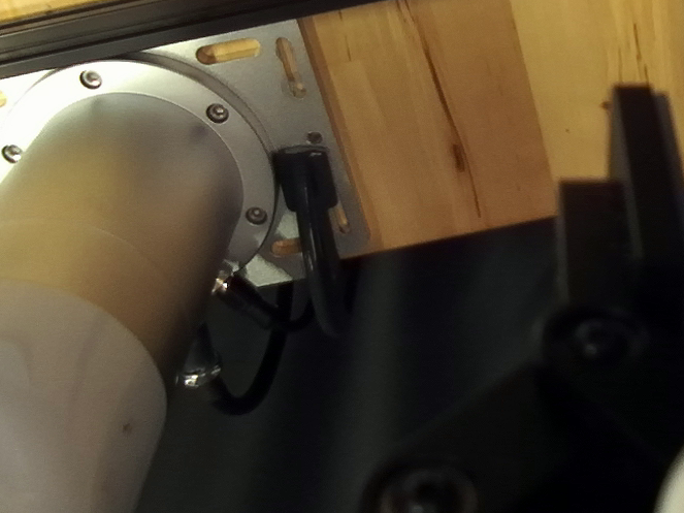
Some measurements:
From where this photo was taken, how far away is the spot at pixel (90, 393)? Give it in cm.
Estimated at 35.8 centimeters.
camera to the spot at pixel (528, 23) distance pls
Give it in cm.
Depth: 47.5 centimeters.
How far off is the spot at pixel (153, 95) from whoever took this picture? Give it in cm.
I'd say 49.4 centimeters.
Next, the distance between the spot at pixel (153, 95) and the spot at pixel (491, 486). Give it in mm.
It's about 419 millimeters.
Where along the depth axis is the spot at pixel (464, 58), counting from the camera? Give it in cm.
48.8 centimeters or so.
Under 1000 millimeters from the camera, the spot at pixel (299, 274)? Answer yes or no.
Yes.
